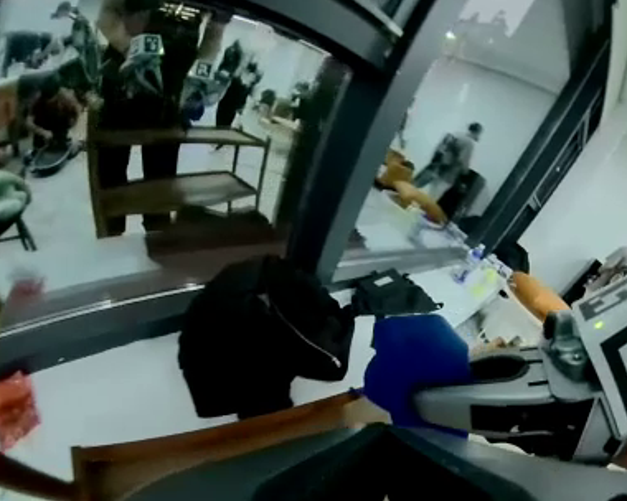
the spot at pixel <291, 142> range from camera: 68.2 centimeters.
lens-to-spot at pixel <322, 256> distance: 62.9 centimeters.
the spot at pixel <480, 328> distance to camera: 155.7 centimeters.
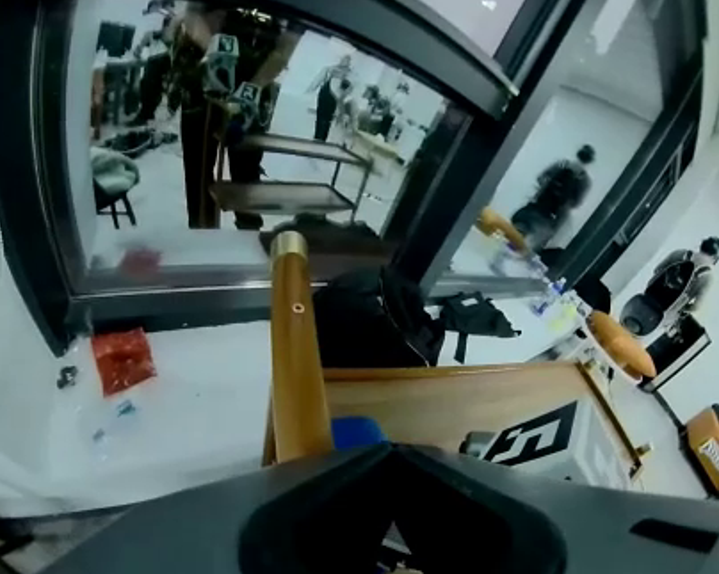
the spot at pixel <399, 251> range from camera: 83.9 centimeters.
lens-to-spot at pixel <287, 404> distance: 12.7 centimeters.
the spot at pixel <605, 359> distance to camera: 125.6 centimeters.
